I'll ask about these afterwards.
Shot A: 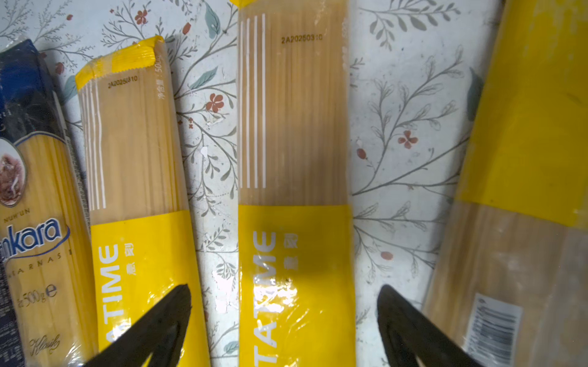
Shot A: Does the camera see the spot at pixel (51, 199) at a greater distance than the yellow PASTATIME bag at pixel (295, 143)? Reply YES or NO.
YES.
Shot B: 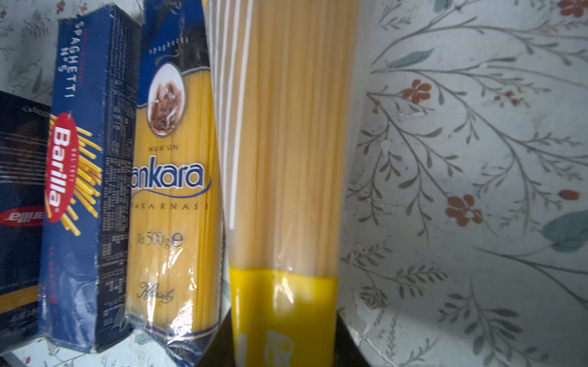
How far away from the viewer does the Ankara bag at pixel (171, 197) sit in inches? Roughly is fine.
6
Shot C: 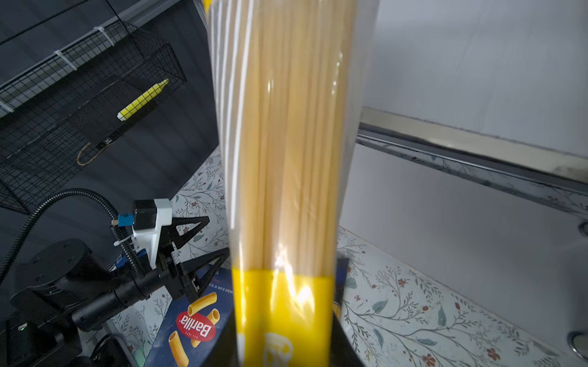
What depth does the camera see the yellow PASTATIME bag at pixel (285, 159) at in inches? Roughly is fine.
2
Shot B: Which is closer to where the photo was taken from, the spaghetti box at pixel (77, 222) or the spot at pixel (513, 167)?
spot at pixel (513, 167)
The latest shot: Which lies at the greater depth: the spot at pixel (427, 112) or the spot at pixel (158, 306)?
spot at pixel (158, 306)
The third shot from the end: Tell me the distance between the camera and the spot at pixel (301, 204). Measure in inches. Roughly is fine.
5
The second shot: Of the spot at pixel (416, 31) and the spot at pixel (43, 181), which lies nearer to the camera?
spot at pixel (416, 31)
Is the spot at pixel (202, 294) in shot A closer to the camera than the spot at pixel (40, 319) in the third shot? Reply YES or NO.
YES.
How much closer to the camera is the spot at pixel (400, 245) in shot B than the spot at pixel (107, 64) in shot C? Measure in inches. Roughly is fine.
13
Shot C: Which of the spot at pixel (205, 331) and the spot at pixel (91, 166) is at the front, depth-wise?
spot at pixel (205, 331)
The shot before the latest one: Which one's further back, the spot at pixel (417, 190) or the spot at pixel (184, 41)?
spot at pixel (184, 41)
